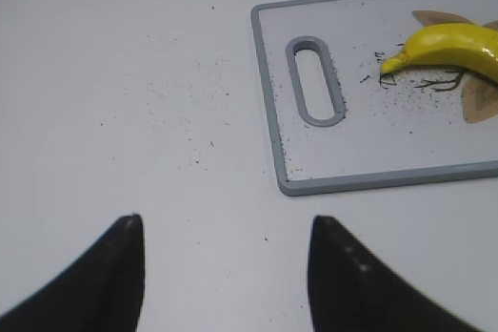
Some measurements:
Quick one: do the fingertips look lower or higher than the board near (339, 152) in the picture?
In the picture, the fingertips appear lower than the board near (339, 152).
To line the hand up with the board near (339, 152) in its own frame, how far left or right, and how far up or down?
You'd move 0.095 meters to the right and 0.080 meters down.
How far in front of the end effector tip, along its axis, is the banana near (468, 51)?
The banana near (468, 51): 0.296 meters.
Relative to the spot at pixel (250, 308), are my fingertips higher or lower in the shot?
In the shot, the fingertips appear higher than the spot at pixel (250, 308).
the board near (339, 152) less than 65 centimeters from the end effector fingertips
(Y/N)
Y
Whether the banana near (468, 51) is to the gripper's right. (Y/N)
Y
